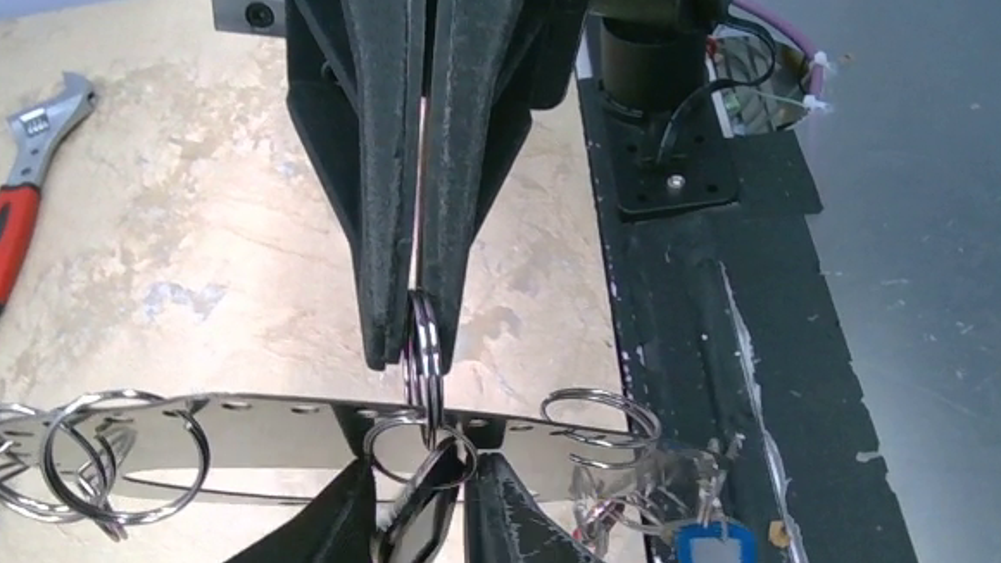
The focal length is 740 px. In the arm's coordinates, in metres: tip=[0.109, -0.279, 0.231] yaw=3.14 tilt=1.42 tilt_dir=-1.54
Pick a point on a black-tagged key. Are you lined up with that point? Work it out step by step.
Black-tagged key: pixel (409, 541)
Spot straight below the gripper: (429, 466)
Gap right in the picture ≈ -0.003 m
Gap up in the picture ≈ -0.014 m
Picture right, in the arm's axes = (cos(yaw), sin(yaw)) = (cos(3.14), sin(3.14)) = (-1.000, 0.002)
Picture up, in the arm's axes = (-sin(yaw), cos(yaw)) = (-0.002, -1.000)
Move = gap right × picture right + gap up × picture up = -0.003 × (-1.000, 0.002) + (-0.014) × (-0.002, -1.000) = (0.003, 0.014) m
Goal = tip + move = (0.109, -0.279) + (0.003, 0.014) = (0.112, -0.265) m
Distance to move = √(0.003² + 0.014²) = 0.014 m
Lined up (within 0.02 m)? 0.014 < 0.02, so yes
